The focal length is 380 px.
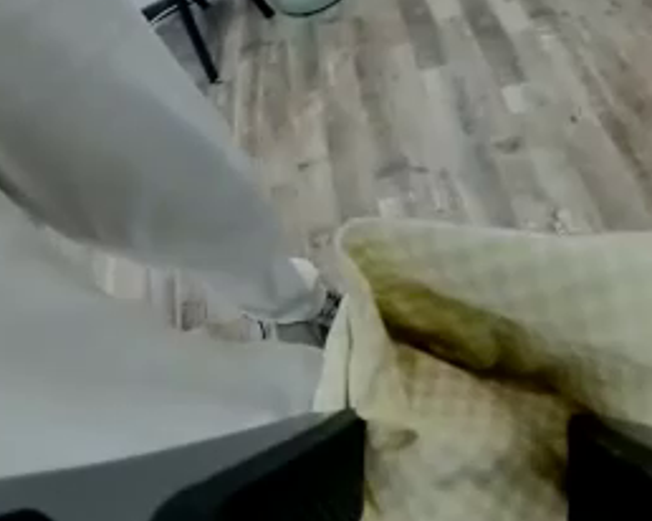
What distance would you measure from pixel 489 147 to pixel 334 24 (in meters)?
0.77

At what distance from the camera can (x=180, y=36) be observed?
5.139 ft

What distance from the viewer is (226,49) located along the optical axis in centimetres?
141.7

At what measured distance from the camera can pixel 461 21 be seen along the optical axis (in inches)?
40.51

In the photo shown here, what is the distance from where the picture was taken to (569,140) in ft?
2.54

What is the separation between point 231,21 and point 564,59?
4.314 ft

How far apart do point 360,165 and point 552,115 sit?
52.7 cm

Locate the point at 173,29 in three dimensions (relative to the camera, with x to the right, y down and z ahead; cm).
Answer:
(-75.0, -100.3, 161.9)

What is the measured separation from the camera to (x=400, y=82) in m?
1.03

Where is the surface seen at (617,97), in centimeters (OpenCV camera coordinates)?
(74.3, -44.5, 74.8)

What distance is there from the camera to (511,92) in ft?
2.89

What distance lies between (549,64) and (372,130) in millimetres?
545

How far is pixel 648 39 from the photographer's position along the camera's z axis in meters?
0.75

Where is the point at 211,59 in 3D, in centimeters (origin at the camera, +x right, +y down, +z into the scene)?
(-45.5, -71.3, 135.4)

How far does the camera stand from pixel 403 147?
0.96 m

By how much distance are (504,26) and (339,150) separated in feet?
2.12

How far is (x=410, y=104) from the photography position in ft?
3.26
